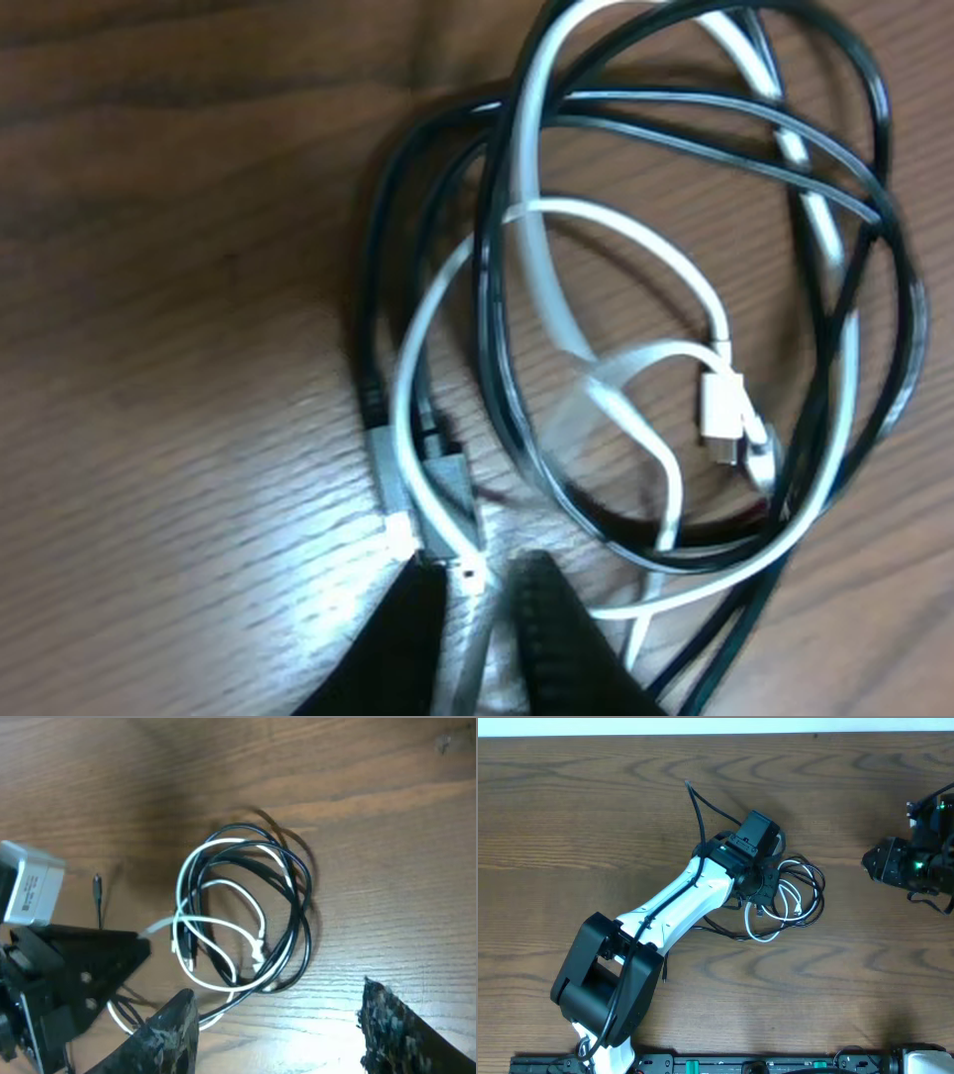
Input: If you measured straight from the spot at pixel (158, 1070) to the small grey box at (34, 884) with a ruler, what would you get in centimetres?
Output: ~17.6 centimetres
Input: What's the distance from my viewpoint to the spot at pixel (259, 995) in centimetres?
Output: ~32.8 centimetres
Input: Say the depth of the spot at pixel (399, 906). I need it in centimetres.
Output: ~26.7 centimetres
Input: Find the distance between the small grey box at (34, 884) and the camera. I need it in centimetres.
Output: ~20.9 centimetres
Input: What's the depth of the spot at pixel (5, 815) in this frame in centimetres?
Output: ~49.2 centimetres
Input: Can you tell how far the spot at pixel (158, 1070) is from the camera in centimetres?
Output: ~6.8 centimetres
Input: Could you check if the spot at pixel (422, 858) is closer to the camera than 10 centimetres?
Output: no
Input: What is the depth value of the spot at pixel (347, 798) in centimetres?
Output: ~28.3 centimetres
